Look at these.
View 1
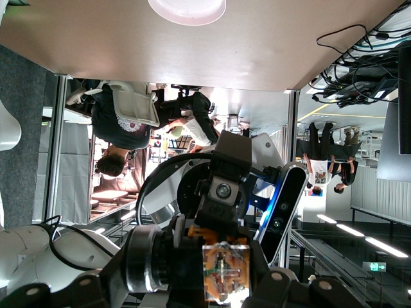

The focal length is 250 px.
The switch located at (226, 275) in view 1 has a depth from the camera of 127 mm.
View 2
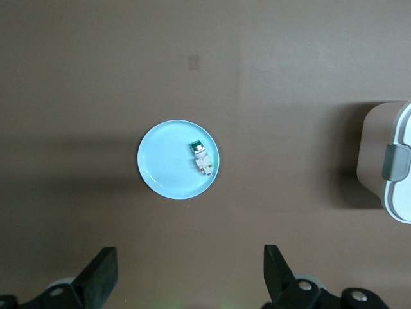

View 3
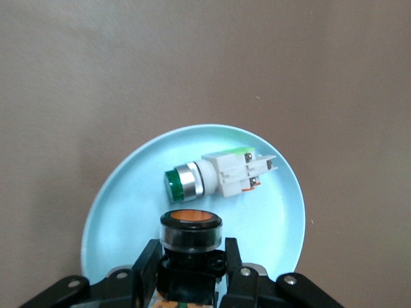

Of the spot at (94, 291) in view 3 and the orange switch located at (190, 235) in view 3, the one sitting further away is the orange switch located at (190, 235) in view 3.
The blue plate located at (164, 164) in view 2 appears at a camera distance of 577 mm.
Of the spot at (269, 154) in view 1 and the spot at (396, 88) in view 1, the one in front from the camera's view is the spot at (269, 154) in view 1.
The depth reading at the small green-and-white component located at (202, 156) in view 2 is 548 mm.
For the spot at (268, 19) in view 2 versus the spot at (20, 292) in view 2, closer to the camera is the spot at (268, 19) in view 2.
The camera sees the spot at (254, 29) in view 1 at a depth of 722 mm.
